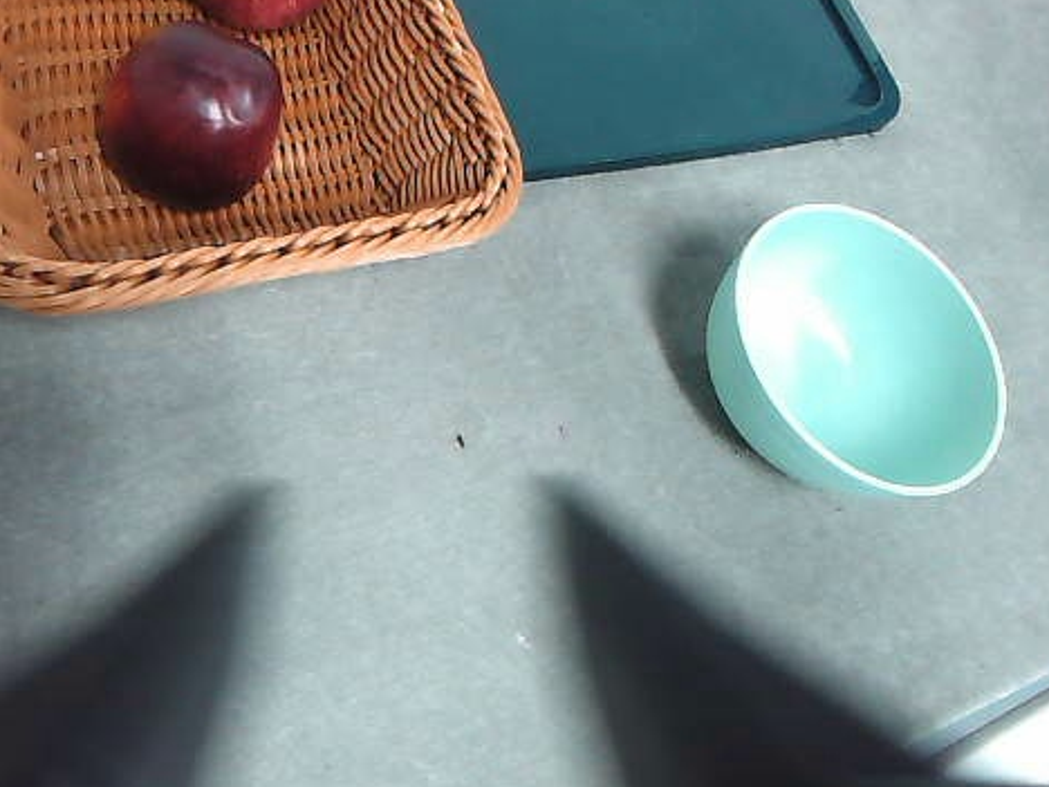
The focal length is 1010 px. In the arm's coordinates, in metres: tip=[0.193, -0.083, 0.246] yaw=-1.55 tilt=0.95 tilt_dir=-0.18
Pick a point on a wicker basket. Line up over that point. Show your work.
Wicker basket: at (395, 164)
Spot straight below the gripper: (212, 751)
Error right in the image ≈ 0.049 m
Error up in the image ≈ 0.211 m
Image right, in the arm's axes = (cos(yaw), sin(yaw)) = (cos(-1.55), sin(-1.55)) = (0.021, -1.000)
Image up, in the arm's axes = (-sin(yaw), cos(yaw)) = (1.000, 0.021)
Move = error right · image right + error up · image up = 0.049 · (0.021, -1.000) + 0.211 · (1.000, 0.021) = (0.212, -0.045) m
New position = tip + move = (0.193, -0.083) + (0.212, -0.045) = (0.405, -0.128) m
Length of the move = √(0.212² + (-0.045)²) = 0.217 m
Lined up already (within 0.02 m)? 0.217 ≥ 0.02, so no
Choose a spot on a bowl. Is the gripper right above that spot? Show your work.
Bowl: at (852, 359)
Spot straight below the gripper: (212, 751)
Error right in the image ≈ 0.271 m
Error up in the image ≈ 0.166 m
Image right, in the arm's axes = (cos(yaw), sin(yaw)) = (cos(-1.55), sin(-1.55)) = (0.021, -1.000)
Image up, in the arm's axes = (-sin(yaw), cos(yaw)) = (1.000, 0.021)
Move = error right · image right + error up · image up = 0.271 · (0.021, -1.000) + 0.166 · (1.000, 0.021) = (0.172, -0.268) m
New position = tip + move = (0.193, -0.083) + (0.172, -0.268) = (0.365, -0.351) m
Length of the move = √(0.172² + (-0.268)²) = 0.318 m
Lined up (within 0.02 m)? 0.318 ≥ 0.02, so no
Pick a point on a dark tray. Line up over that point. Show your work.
Dark tray: at (653, 25)
Spot straight below the gripper: (212, 751)
Error right in the image ≈ 0.188 m
Error up in the image ≈ 0.337 m
Image right, in the arm's axes = (cos(yaw), sin(yaw)) = (cos(-1.55), sin(-1.55)) = (0.021, -1.000)
Image up, in the arm's axes = (-sin(yaw), cos(yaw)) = (1.000, 0.021)
Move = error right · image right + error up · image up = 0.188 · (0.021, -1.000) + 0.337 · (1.000, 0.021) = (0.341, -0.181) m
New position = tip + move = (0.193, -0.083) + (0.341, -0.181) = (0.534, -0.264) m
Length of the move = √(0.341² + (-0.181)²) = 0.386 m
Lined up already (within 0.02 m)? 0.386 ≥ 0.02, so no
